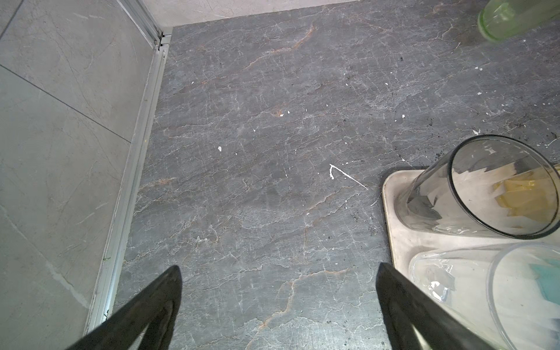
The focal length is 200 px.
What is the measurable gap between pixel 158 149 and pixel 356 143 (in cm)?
37.0

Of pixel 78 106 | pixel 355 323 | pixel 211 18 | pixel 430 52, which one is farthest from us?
pixel 211 18

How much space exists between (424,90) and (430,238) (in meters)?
0.242

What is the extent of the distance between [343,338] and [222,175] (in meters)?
0.282

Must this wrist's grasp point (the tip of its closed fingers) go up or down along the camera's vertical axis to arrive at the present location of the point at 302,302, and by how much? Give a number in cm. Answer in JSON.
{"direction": "down", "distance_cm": 12.6}

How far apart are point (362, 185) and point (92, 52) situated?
54.2 cm

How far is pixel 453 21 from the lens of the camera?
39.9 centimetres

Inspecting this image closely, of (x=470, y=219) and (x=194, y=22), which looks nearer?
(x=470, y=219)

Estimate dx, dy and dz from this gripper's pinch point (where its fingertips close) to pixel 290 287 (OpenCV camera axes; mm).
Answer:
(15, 111, 185)

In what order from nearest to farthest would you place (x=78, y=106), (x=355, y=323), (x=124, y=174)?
(x=355, y=323), (x=78, y=106), (x=124, y=174)

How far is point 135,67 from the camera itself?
18.43 inches

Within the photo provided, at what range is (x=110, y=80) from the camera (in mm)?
404

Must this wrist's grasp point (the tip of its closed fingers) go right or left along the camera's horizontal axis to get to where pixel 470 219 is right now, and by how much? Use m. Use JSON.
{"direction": "right", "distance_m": 0.155}

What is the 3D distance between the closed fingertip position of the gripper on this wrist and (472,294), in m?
0.173

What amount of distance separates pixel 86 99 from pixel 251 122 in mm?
302

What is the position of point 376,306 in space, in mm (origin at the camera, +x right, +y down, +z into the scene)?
(129, 175, 261)

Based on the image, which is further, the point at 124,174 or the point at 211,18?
the point at 211,18

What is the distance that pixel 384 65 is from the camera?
0.383 meters

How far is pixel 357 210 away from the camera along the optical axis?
303 mm

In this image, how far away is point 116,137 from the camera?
41.1cm

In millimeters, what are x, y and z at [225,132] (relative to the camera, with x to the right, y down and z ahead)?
(-105, -60, 374)

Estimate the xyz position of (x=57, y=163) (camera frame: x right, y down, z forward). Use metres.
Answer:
(-0.351, -0.004, 0.308)

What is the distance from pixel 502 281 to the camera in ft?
0.461

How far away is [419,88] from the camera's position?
359 mm

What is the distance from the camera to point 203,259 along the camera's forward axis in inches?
12.00

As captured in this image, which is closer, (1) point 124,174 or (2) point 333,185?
(2) point 333,185

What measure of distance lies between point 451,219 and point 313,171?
0.185 m
